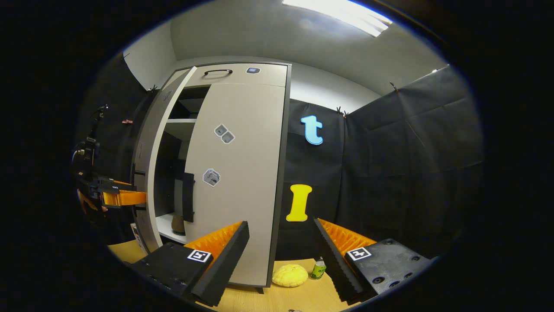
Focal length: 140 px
Between the pale grey shoe cabinet @ 242,173 and the spot at pixel 273,115, the distance is 7.7 inches.
Seen from the camera, of the spot at pixel 195,76 and the spot at pixel 331,89 the further one is the spot at pixel 331,89.
The spot at pixel 309,114 appears at a camera distance of 42.8 inches.
Depth-wise, of the spot at pixel 273,115 and the spot at pixel 185,186, the nearer is the spot at pixel 185,186.
